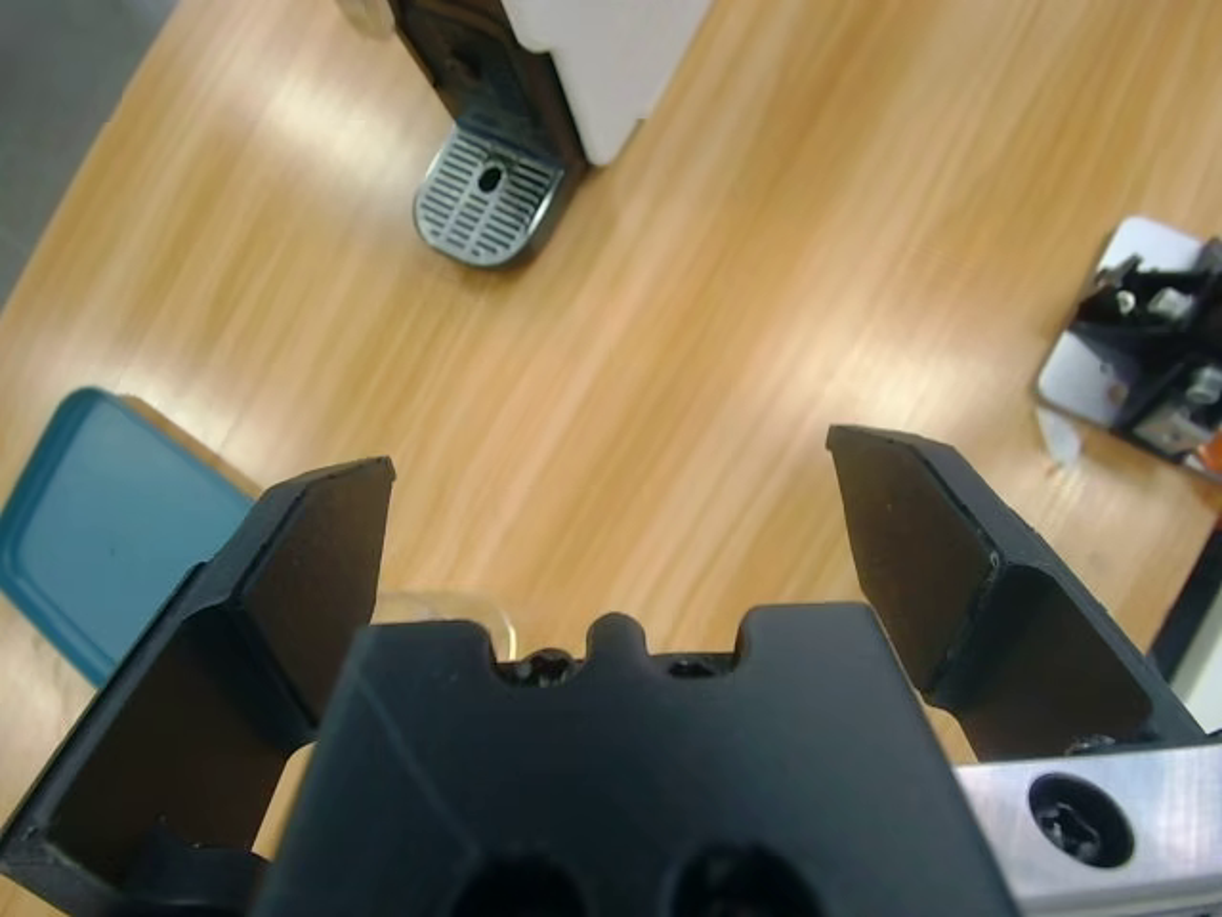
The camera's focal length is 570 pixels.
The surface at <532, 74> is 0.090 m above the tabletop.
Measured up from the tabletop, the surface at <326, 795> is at 0.284 m.
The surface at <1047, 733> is 0.242 m above the tabletop.
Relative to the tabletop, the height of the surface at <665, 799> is 0.280 m.
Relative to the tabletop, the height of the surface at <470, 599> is 0.000 m.
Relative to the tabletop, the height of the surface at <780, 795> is 0.279 m.
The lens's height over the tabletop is 0.325 m.
